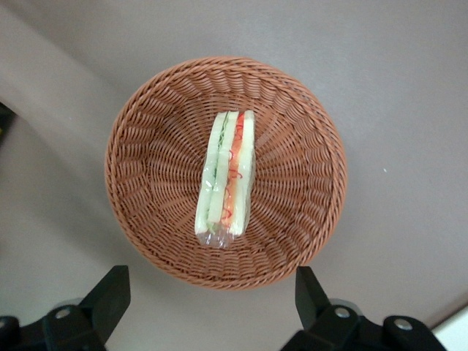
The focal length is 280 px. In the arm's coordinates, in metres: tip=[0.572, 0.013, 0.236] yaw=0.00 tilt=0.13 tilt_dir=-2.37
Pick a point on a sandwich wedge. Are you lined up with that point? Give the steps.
Sandwich wedge: pixel (227, 176)
Spot straight below the gripper: (234, 199)
Offset right in the image ~ -0.009 m
Offset up in the image ~ 0.020 m
Image right, in the arm's axes = (cos(yaw), sin(yaw)) = (cos(0.00), sin(0.00)) = (1.000, 0.000)
Image up, in the arm's axes = (-sin(yaw), cos(yaw)) = (0.000, 1.000)
Move = offset right * image right + offset up * image up = -0.009 * (1.000, 0.000) + 0.020 * (0.000, 1.000) = (-0.009, 0.020) m
New position = tip + move = (0.572, 0.013) + (-0.009, 0.020) = (0.563, 0.033) m
Length of the move = sqrt((-0.009)**2 + 0.020**2) = 0.022 m
Lined up (within 0.02 m)? 0.022 >= 0.02, so no
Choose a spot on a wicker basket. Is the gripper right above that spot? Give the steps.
Wicker basket: pixel (147, 176)
Spot straight below the gripper: (234, 199)
Offset right in the image ~ -0.132 m
Offset up in the image ~ -0.003 m
Image right, in the arm's axes = (cos(yaw), sin(yaw)) = (cos(0.00), sin(0.00)) = (1.000, 0.000)
Image up, in the arm's axes = (-sin(yaw), cos(yaw)) = (0.000, 1.000)
Move = offset right * image right + offset up * image up = -0.132 * (1.000, 0.000) + (-0.003) * (0.000, 1.000) = (-0.132, -0.003) m
New position = tip + move = (0.572, 0.013) + (-0.132, -0.003) = (0.440, 0.010) m
Length of the move = sqrt((-0.132)**2 + (-0.003)**2) = 0.132 m
Lined up (within 0.02 m)? 0.132 >= 0.02, so no
